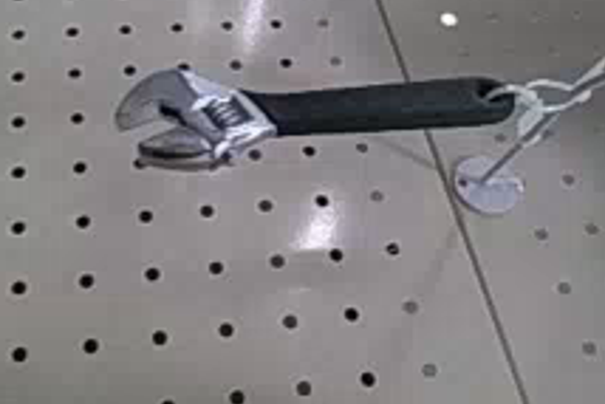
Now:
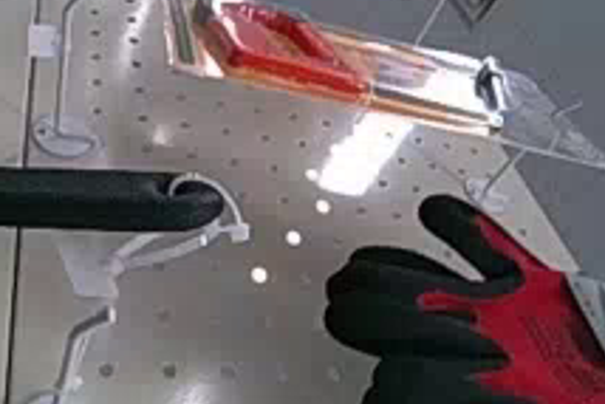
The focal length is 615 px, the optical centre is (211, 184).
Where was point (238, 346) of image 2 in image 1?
[594, 109]
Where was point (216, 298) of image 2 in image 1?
[563, 73]
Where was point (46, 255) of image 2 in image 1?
[421, 55]
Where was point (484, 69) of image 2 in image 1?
out of view
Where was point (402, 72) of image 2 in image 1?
out of view
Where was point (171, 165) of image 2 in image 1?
out of view
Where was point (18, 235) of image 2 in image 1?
[393, 43]
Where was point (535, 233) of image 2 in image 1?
out of view
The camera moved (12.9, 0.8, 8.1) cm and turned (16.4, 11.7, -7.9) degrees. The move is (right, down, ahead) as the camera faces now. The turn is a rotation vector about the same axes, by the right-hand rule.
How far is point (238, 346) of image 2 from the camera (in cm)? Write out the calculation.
In image 1: (594, 109)
Lens distortion: small
Without the rotation = (594, 109) rotated by (-16.4, -11.7, 7.9) degrees = (436, 326)
Parallax in x = 436 - 238 = 198 px
Pixels from centre = 436 - 211 = 225 px
Depth = (focal length * move right - pixels from centre * move ahead) / parallax = (615 * 12.9 - 225 * 8.1) / 198 = (7933.5 - 1822.5) / 198 = 6111 / 198 = 30.9 cm
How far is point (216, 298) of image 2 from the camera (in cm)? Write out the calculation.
In image 1: (563, 73)
Lens distortion: small
Without the rotation = (563, 73) rotated by (-16.4, -11.7, 7.9) degrees = (411, 289)
Parallax in x = 411 - 216 = 195 px
Pixels from centre = 411 - 211 = 200 px
Depth = (focal length * move right - pixels from centre * move ahead) / parallax = (615 * 12.9 - 200 * 8.1) / 195 = (7933.5 - 1620) / 195 = 6313.5 / 195 = 32.4 cm
